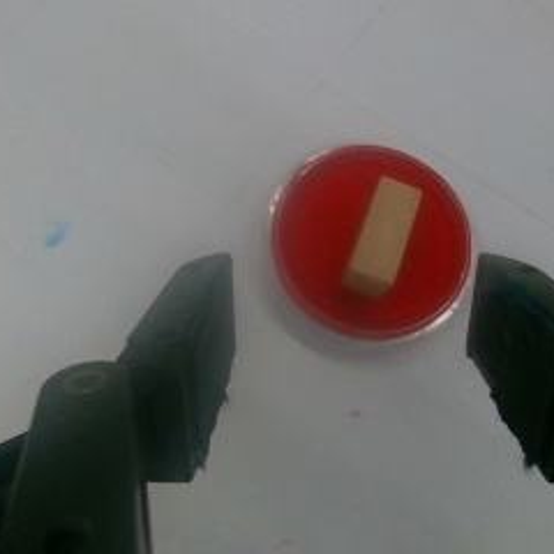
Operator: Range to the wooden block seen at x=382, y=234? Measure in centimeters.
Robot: ~16.3 centimeters
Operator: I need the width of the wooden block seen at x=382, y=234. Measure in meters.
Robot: ~0.016 meters
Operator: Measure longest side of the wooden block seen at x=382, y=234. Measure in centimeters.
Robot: ~3.9 centimeters
